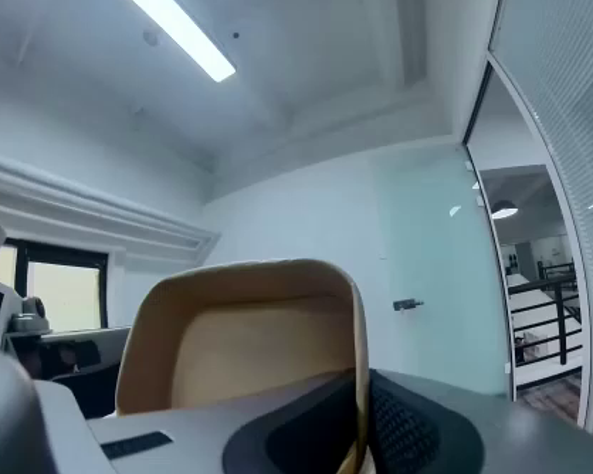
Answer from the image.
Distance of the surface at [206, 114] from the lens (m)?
From the lens, the surface at [206, 114] is about 2.83 m away.
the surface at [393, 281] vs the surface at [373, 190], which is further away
Measured from the camera, the farther of the surface at [393, 281] and the surface at [373, 190] is the surface at [373, 190].
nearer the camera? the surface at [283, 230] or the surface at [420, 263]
Out of the surface at [283, 230] and the surface at [420, 263], closest to the camera is the surface at [420, 263].
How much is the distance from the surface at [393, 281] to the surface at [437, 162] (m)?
The real-world distance between the surface at [393, 281] and the surface at [437, 162] is approximately 1.26 m.
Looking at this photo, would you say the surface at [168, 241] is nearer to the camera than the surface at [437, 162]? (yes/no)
no
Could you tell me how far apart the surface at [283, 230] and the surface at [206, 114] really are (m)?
The real-world distance between the surface at [283, 230] and the surface at [206, 114] is approximately 1.99 m.
